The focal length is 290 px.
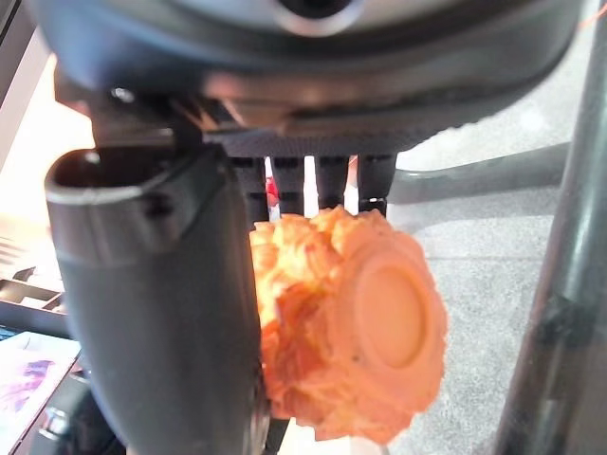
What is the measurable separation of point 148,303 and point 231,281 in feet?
0.049

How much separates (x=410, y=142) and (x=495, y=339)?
583 millimetres

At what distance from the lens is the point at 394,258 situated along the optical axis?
91 mm

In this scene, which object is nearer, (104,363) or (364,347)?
(104,363)

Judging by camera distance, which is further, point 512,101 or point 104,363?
point 512,101

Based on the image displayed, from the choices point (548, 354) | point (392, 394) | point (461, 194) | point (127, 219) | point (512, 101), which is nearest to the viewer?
point (127, 219)

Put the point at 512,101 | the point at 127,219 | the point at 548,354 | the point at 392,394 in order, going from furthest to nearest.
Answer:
the point at 548,354, the point at 392,394, the point at 512,101, the point at 127,219

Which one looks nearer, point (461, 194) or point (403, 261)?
point (403, 261)

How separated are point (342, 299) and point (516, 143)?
667 millimetres

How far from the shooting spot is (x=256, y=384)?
0.236 feet

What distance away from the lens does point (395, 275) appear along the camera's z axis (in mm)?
90

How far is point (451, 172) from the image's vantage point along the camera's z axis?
681 millimetres

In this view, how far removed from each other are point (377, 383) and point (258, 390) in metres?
0.033

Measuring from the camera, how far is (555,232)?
0.181 m

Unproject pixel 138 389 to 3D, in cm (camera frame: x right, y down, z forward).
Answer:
(-2.3, 2.2, 4.1)

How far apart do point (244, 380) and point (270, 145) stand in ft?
0.191

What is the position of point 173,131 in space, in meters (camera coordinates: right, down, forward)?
(-0.020, -0.017, 0.046)

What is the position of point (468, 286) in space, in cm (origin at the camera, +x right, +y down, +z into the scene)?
(34.3, 10.2, 59.1)

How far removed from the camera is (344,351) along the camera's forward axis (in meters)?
0.076

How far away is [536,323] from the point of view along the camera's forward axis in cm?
16.9

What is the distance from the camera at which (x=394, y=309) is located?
0.086 m

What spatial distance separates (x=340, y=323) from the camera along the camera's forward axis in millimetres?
78

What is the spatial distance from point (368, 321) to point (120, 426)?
0.059 meters
